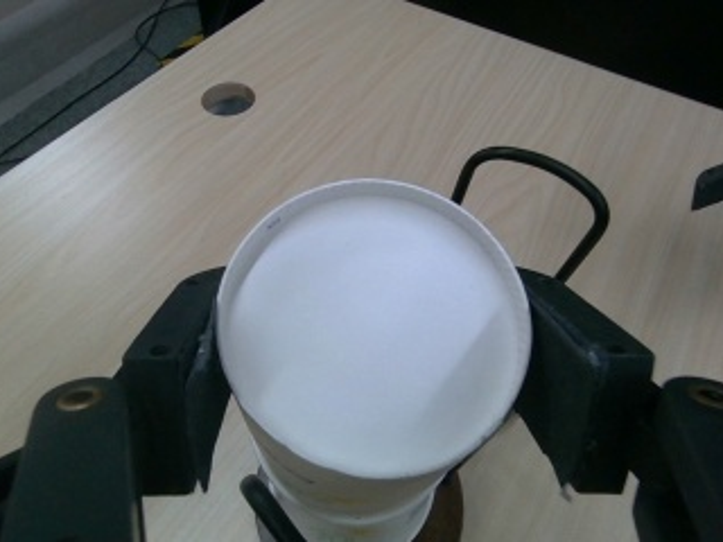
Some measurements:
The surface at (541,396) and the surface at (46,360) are 11.9 in apart.
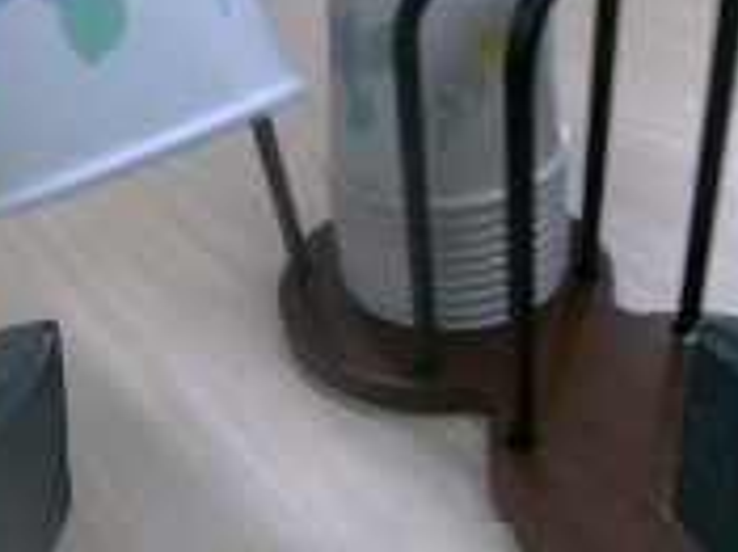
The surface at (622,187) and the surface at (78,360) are 8.2 in apart.
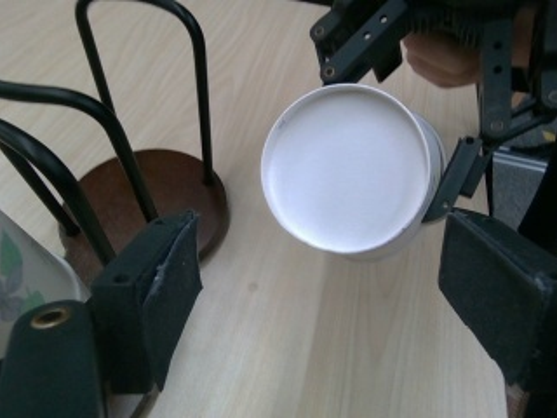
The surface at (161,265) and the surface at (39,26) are 17.7 in apart.
